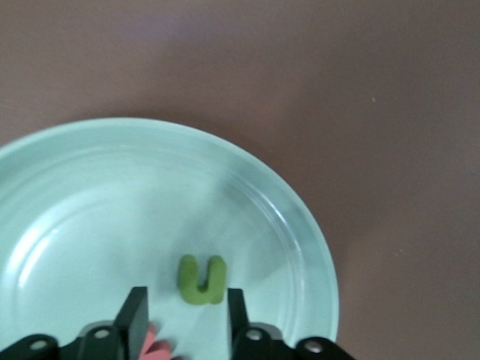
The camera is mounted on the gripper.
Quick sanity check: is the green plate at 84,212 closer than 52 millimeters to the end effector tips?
Nope.
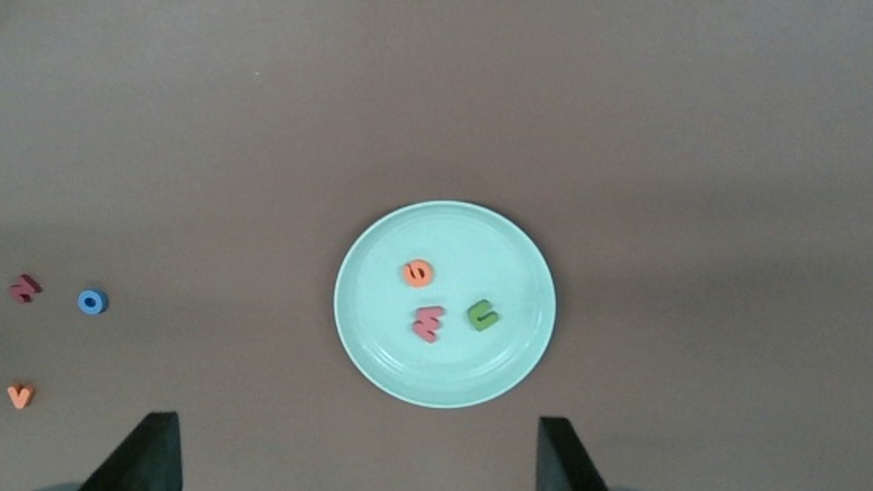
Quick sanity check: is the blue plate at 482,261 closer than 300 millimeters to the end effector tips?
Nope.
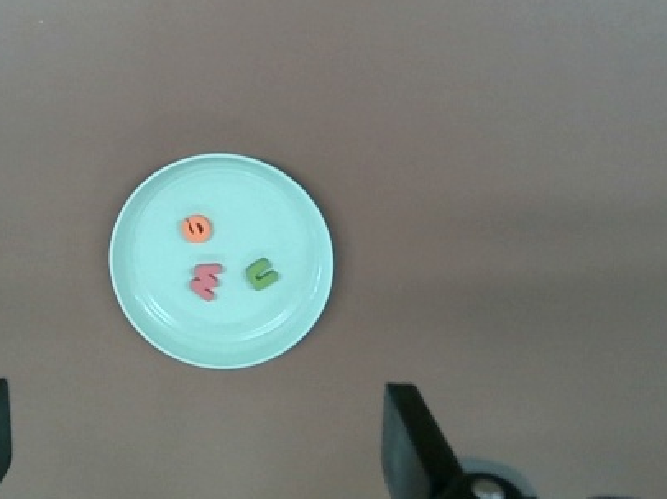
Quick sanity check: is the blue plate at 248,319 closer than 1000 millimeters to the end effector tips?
Yep.
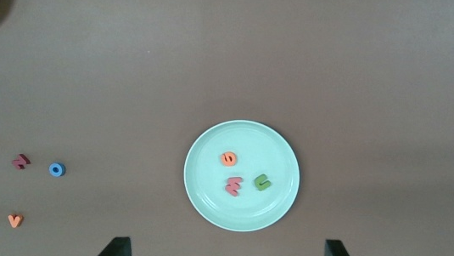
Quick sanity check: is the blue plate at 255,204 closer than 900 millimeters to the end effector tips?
Yep.
